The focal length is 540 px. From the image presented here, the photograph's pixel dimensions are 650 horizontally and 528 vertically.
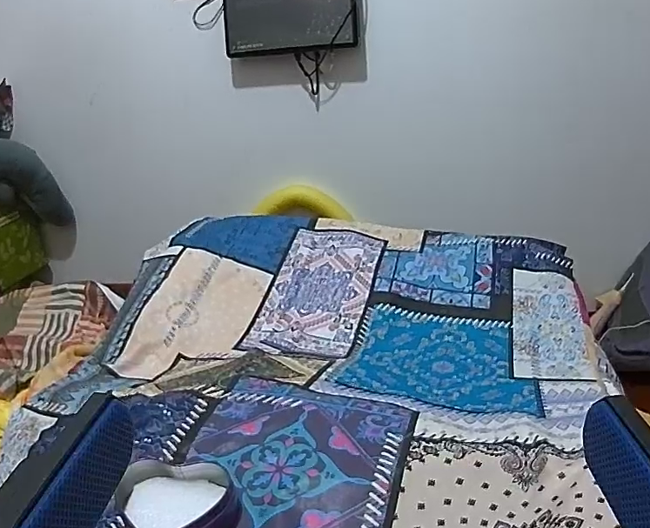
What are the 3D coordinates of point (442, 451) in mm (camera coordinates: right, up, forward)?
(102, -165, 445)

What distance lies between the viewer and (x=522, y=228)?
1.588m

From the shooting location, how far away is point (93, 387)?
62.2cm

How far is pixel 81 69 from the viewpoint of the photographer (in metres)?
1.623

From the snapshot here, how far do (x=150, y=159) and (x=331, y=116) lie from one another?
626 mm

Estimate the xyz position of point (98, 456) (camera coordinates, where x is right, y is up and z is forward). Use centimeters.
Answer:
(-4.3, -3.6, 9.1)

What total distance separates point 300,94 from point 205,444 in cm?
127.3

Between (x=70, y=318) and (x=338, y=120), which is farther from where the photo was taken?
(x=338, y=120)

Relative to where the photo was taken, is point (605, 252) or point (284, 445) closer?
point (284, 445)

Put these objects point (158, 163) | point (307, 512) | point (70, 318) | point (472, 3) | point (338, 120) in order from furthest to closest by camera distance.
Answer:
point (158, 163) > point (338, 120) > point (472, 3) > point (70, 318) > point (307, 512)

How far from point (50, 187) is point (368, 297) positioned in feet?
4.439

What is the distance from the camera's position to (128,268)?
6.118 ft

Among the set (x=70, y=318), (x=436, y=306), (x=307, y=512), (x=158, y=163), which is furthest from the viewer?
(x=158, y=163)

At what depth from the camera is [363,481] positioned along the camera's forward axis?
0.420 metres

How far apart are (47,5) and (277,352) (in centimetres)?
161.3

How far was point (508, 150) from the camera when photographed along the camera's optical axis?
4.947 ft

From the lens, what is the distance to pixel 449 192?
1589 millimetres

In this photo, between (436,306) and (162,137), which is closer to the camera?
(436,306)

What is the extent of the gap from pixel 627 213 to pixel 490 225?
45.9cm

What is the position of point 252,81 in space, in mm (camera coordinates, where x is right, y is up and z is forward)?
(-223, 553, 1560)

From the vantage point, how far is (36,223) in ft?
5.830

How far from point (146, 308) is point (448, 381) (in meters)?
0.462

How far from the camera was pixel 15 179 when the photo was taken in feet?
5.155
